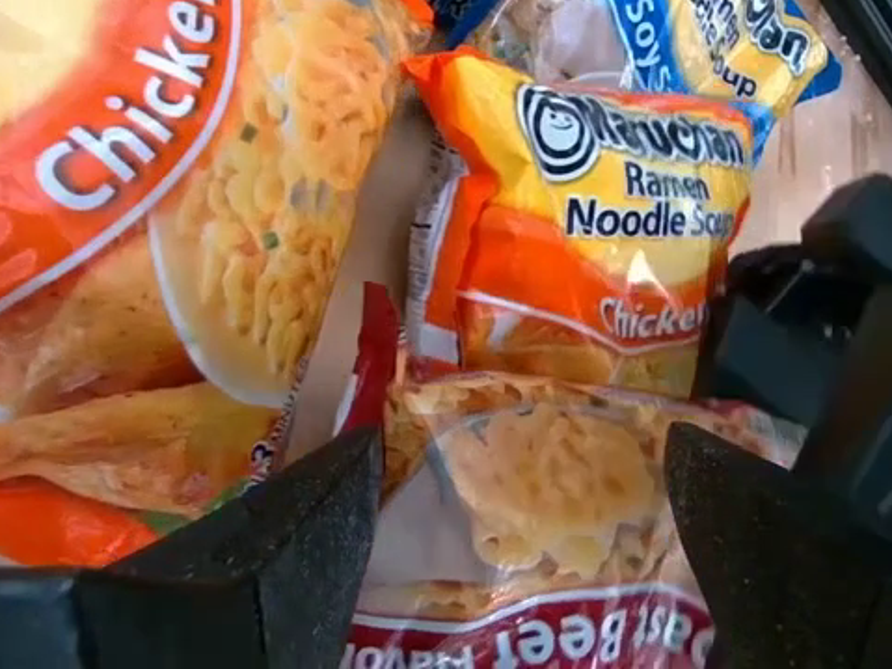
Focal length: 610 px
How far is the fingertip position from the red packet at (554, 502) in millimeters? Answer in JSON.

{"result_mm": 17}

